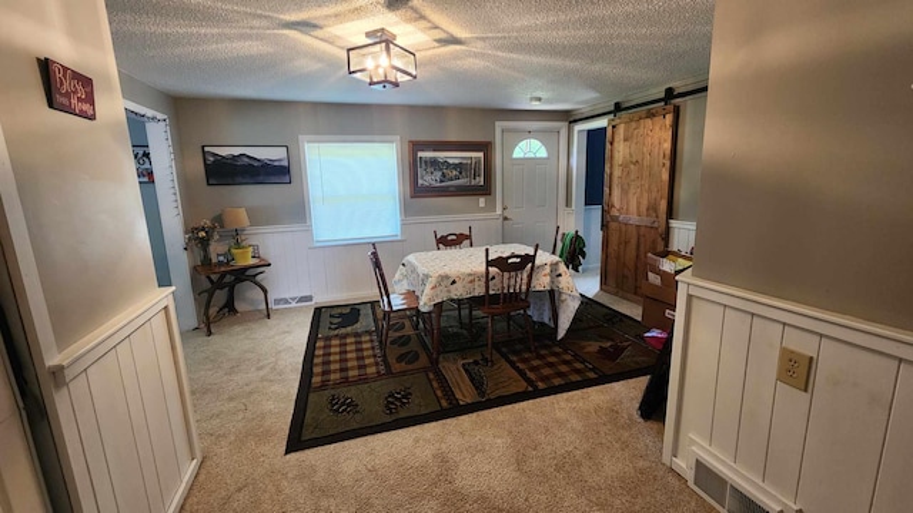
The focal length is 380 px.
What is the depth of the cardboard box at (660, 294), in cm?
323.0
